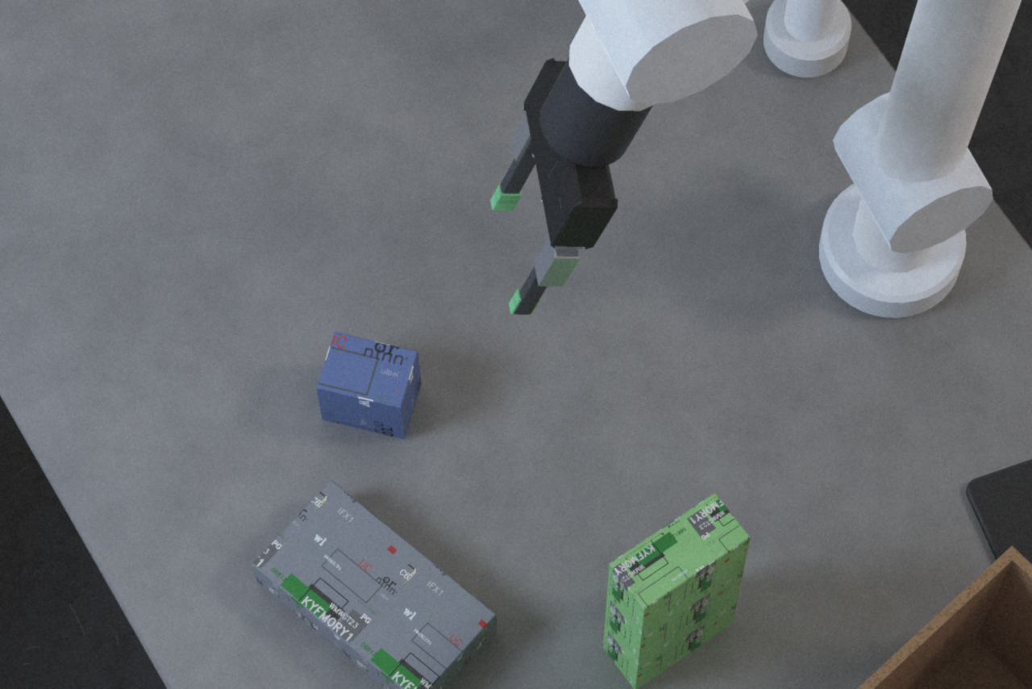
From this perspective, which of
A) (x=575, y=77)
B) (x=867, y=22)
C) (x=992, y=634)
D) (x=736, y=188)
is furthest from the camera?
(x=867, y=22)

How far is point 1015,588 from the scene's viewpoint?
1.861m

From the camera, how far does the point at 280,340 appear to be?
2.091m

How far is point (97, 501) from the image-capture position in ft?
6.681

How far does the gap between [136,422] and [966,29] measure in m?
0.708

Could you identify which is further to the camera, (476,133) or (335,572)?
(476,133)

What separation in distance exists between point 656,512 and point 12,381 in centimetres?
50.4

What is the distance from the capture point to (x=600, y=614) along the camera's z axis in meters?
1.997

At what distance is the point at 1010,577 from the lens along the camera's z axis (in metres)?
1.855

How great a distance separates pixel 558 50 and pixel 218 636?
1.831 ft

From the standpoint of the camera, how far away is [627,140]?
1.671 metres

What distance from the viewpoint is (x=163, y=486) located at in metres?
2.041

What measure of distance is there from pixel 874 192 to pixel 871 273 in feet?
0.402

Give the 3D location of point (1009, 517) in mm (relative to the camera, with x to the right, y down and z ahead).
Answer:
(367, 129, 2018)

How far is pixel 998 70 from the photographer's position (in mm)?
2946

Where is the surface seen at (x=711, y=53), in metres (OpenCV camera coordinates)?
(0.113, -0.169, 1.571)

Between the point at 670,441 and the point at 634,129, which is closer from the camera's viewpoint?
the point at 634,129
